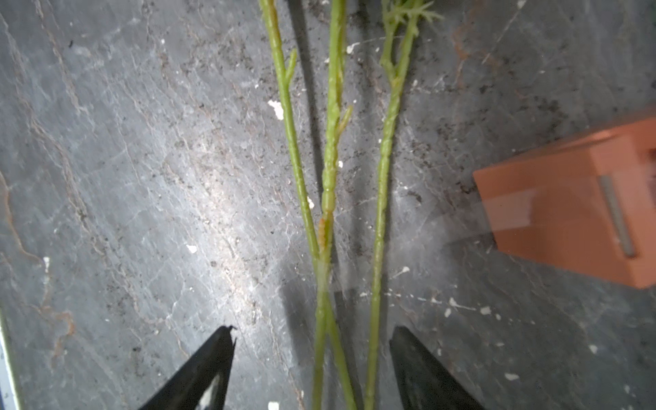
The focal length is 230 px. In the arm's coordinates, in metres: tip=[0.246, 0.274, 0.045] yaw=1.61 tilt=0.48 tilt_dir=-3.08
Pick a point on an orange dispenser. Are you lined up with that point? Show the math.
Orange dispenser: pixel (588, 232)
Where the gripper would land: (319, 302)
Offset right in the picture ≈ 0.086 m
Offset up in the picture ≈ 0.043 m
Picture right, in the arm's axes = (cos(yaw), sin(yaw)) = (cos(1.61), sin(1.61)) = (-0.039, 0.999)
Picture up, in the arm's axes = (-sin(yaw), cos(yaw)) = (-0.999, -0.039)
Move = offset right × picture right + offset up × picture up = 0.086 × (-0.039, 0.999) + 0.043 × (-0.999, -0.039) = (-0.046, 0.084) m
Goal = tip + move = (0.246, 0.274) + (-0.046, 0.084) = (0.200, 0.358) m
Length of the move = √((-0.046)² + 0.084²) = 0.096 m
Lined up (within 0.02 m)? 0.096 ≥ 0.02, so no
